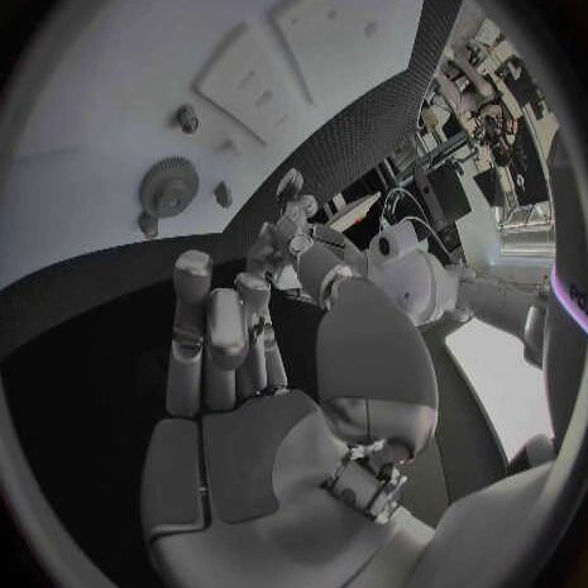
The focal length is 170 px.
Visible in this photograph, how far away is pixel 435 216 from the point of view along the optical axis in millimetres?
807

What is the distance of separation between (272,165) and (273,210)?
0.532ft

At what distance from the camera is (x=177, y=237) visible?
0.215 m

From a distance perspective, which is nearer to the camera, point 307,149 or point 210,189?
point 210,189

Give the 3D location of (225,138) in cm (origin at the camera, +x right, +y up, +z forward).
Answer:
(-6.6, 12.2, 13.2)

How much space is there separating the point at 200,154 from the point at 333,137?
0.716 ft

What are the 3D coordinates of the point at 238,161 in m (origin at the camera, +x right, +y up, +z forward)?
(-0.065, 0.127, 0.172)

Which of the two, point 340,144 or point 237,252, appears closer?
point 340,144

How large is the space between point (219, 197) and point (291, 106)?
0.393 ft

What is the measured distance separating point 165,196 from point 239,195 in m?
0.136

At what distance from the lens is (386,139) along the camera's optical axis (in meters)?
0.335

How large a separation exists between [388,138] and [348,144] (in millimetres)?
164

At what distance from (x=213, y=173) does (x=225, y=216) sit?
10.5 centimetres

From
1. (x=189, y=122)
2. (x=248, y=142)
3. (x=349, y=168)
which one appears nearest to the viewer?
(x=189, y=122)

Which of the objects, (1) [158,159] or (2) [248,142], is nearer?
(1) [158,159]

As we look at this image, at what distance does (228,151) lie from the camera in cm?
14.9

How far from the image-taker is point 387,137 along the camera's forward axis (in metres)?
0.324

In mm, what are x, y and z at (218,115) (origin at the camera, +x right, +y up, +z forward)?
(-63, 121, 105)

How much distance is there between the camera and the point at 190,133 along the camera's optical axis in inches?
3.44

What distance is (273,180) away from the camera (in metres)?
0.264

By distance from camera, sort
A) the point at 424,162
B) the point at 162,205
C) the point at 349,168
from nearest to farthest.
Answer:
the point at 162,205, the point at 349,168, the point at 424,162

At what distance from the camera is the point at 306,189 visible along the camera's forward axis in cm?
38.2

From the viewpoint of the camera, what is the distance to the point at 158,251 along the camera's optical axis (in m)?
0.203
